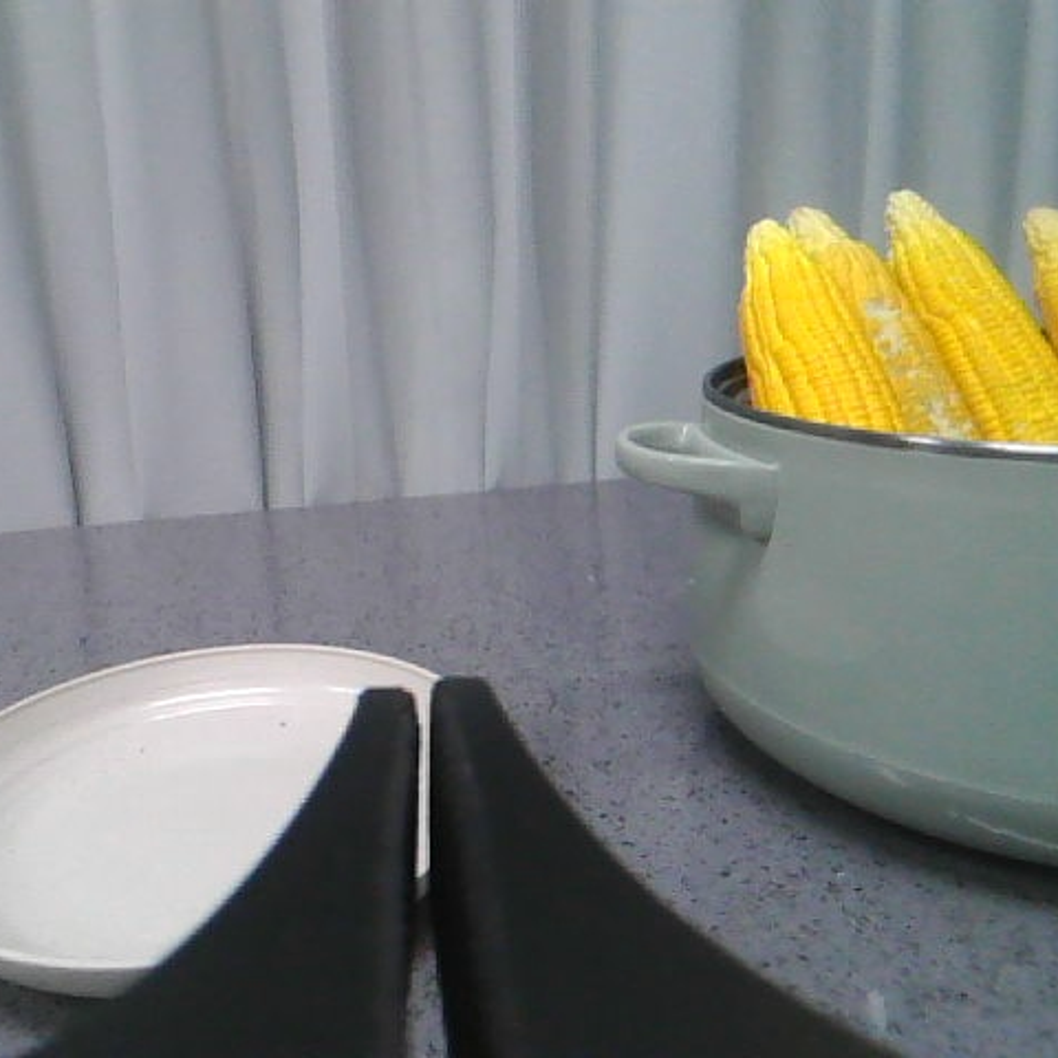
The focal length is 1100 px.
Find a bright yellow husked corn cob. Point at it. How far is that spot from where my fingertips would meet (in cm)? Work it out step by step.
Where the fingertips would meet: pixel (421, 758), depth ≈ 12.0 cm
Bright yellow husked corn cob: pixel (1019, 391), depth ≈ 42.9 cm
Ahead = object depth - fingertip depth = 42.9 - 12.0 = 30.9 cm
Right of the fingertips ≈ 23.2 cm
Down from the fingertips ≈ -6.6 cm
Distance = √(ahead² + right² + down²) = √(30.9² + 23.2² + (-6.6)²) = 39.2 cm
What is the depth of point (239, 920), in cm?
7.5
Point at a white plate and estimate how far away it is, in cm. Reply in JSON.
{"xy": [62, 843], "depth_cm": 36.5}
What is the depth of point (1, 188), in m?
0.715
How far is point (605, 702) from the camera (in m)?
0.459
